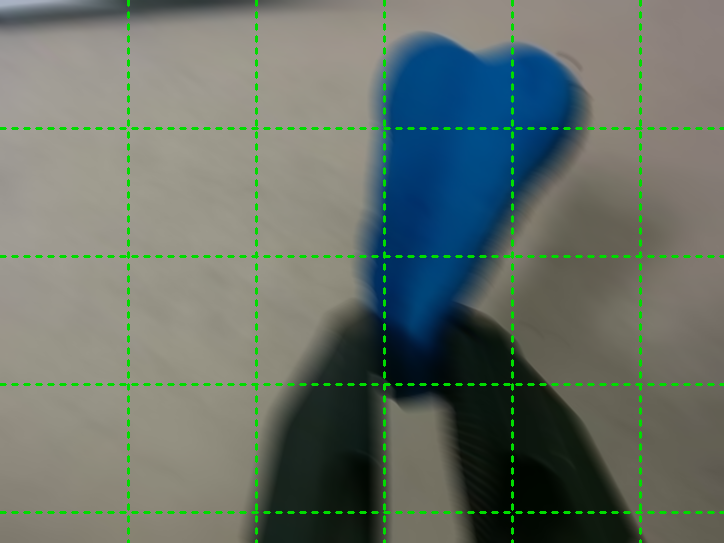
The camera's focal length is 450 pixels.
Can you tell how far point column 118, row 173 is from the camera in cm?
About 20.0 cm
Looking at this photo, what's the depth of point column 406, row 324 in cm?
About 8.6 cm
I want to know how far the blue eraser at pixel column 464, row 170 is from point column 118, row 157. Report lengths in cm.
About 17.6 cm
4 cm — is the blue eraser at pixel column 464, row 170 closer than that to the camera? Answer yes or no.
No
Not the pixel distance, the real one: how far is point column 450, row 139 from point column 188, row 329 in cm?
About 12.2 cm
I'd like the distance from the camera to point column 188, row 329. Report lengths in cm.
About 16.6 cm
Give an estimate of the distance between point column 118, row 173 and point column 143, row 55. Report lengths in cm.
About 6.1 cm
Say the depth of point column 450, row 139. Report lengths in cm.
About 8.8 cm
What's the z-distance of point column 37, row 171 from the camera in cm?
About 20.7 cm
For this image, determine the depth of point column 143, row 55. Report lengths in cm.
About 21.3 cm
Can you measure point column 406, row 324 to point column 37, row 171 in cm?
About 20.8 cm
